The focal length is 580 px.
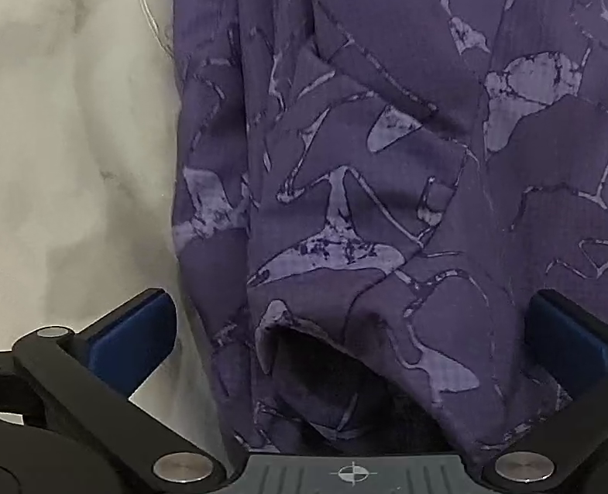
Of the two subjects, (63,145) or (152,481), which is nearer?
(152,481)

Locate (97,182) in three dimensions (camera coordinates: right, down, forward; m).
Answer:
(-0.060, -0.017, 0.159)

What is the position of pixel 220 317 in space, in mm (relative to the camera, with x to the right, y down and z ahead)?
(-21, 18, 146)

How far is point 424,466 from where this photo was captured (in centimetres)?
6.6

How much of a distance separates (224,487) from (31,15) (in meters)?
0.154

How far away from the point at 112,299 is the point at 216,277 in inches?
1.26

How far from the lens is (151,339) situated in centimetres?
12.5

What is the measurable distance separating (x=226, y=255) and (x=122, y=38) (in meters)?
0.078

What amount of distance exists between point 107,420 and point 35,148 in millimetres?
104

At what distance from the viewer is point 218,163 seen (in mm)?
160

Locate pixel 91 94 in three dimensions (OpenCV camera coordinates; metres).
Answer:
(-0.064, -0.044, 0.161)

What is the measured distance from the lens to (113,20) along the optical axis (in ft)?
0.546

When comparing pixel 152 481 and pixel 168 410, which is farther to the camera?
pixel 168 410

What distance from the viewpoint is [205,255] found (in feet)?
0.495

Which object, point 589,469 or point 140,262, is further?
point 140,262

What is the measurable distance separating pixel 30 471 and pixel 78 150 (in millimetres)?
114

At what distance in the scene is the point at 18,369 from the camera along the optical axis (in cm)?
9.1

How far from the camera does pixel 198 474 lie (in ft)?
0.222

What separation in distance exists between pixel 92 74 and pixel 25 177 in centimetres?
3.8

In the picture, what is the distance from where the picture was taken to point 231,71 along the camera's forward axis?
165 mm

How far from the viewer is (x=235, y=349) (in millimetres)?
144
